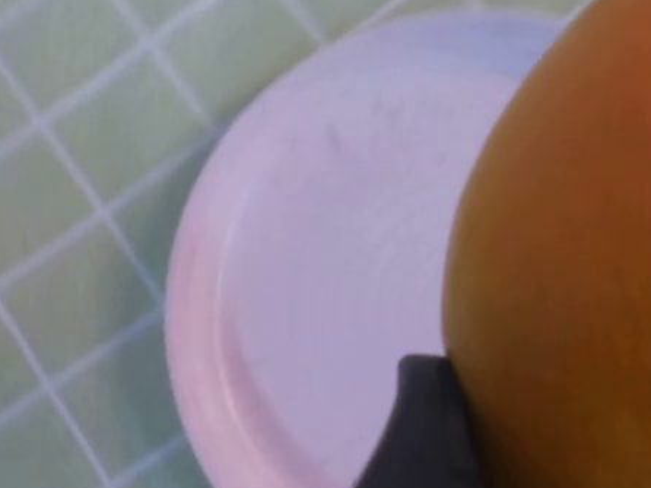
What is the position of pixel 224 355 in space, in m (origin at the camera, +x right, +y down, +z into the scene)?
(-0.032, 0.036, 0.282)

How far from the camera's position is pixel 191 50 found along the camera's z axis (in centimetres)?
30.6

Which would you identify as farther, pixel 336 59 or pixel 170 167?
pixel 170 167

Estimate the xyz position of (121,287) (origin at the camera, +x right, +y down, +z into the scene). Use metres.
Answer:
(-0.068, 0.015, 0.301)

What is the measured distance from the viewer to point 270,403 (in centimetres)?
28.0

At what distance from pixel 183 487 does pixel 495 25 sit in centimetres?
17.5

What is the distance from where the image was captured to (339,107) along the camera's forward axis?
28.5 centimetres

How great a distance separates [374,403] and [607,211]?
20.0 centimetres

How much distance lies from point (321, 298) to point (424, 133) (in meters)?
0.062

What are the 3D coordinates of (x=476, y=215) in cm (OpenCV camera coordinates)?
(1.7, -0.3, 10.0)

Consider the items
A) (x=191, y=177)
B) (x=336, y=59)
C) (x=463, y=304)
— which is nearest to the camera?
(x=463, y=304)

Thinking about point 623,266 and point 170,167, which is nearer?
point 623,266

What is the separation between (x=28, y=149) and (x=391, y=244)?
133mm

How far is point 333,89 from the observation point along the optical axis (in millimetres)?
282

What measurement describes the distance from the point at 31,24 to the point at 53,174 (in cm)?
5.6

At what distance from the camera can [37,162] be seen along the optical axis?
31.3 cm

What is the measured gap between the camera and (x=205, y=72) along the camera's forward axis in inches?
11.97

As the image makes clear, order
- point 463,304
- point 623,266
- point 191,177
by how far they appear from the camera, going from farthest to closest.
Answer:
point 191,177
point 463,304
point 623,266

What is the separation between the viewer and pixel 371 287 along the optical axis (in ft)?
0.918

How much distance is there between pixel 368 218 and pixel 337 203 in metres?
0.011

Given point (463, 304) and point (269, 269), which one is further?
point (269, 269)

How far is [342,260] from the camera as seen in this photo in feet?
0.927

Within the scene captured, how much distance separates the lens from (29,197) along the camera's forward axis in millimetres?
312
